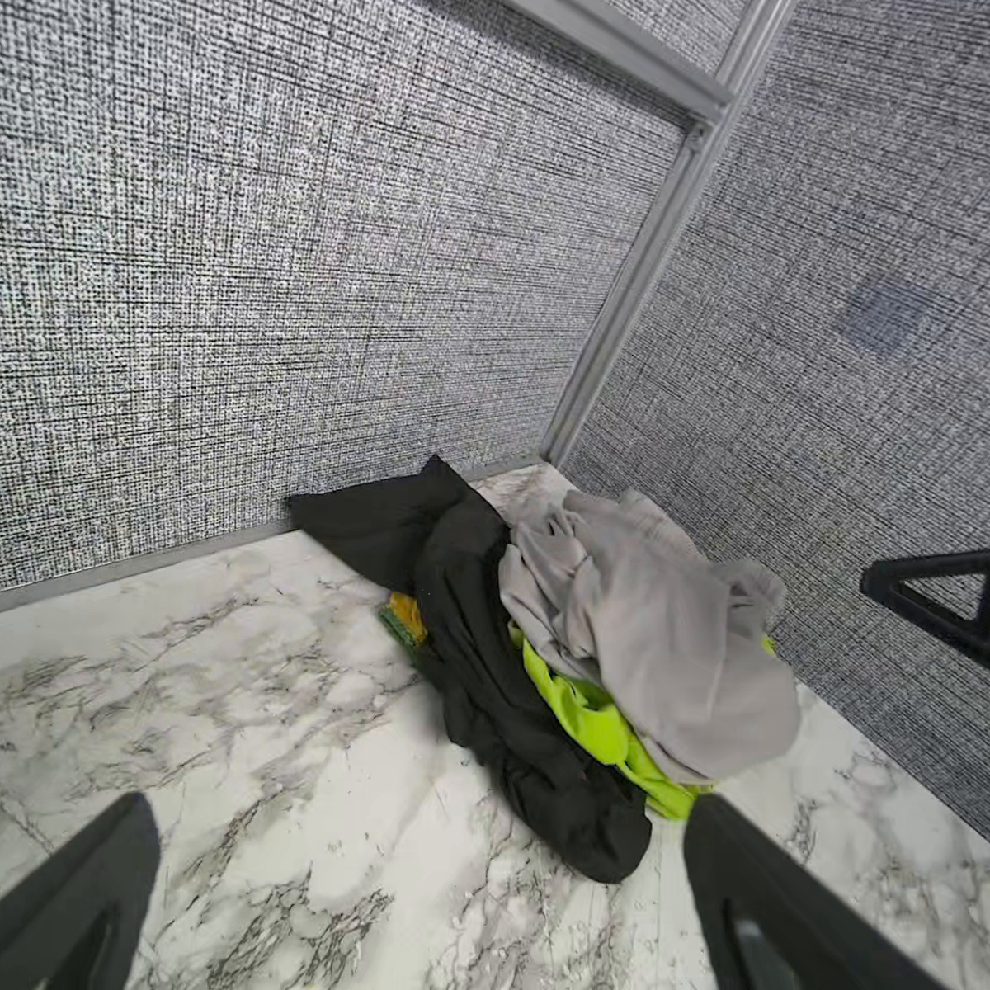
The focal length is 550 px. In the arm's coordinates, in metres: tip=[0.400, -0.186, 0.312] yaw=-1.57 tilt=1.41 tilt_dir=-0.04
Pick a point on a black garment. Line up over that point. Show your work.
Black garment: pixel (553, 789)
Spot straight below the gripper: below the image
Error right in the image ≈ 0.189 m
Error up in the image ≈ 0.172 m
Image right, in the arm's axes = (cos(yaw), sin(yaw)) = (cos(-1.57), sin(-1.57)) = (0.001, -1.000)
Image up, in the arm's axes = (-sin(yaw), cos(yaw)) = (1.000, 0.001)
Move = error right * image right + error up * image up = 0.189 * (0.001, -1.000) + 0.172 * (1.000, 0.001) = (0.172, -0.189) m
New position = tip + move = (0.400, -0.186) + (0.172, -0.189) = (0.572, -0.375) m
Length of the move = sqrt(0.172^2 + (-0.189)^2) = 0.256 m
Lined up to begin with (within 0.02 m)? 0.256 >= 0.02, so no
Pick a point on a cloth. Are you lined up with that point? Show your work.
Cloth: pixel (641, 620)
Spot straight below the gripper: below the image
Error right in the image ≈ 0.238 m
Error up in the image ≈ 0.256 m
Image right, in the arm's axes = (cos(yaw), sin(yaw)) = (cos(-1.57), sin(-1.57)) = (0.001, -1.000)
Image up, in the arm's axes = (-sin(yaw), cos(yaw)) = (1.000, 0.001)
Move = error right * image right + error up * image up = 0.238 * (0.001, -1.000) + 0.256 * (1.000, 0.001) = (0.256, -0.238) m
New position = tip + move = (0.400, -0.186) + (0.256, -0.238) = (0.656, -0.424) m
Length of the move = sqrt(0.256^2 + (-0.238)^2) = 0.350 m
Lined up (within 0.02 m)? 0.350 >= 0.02, so no
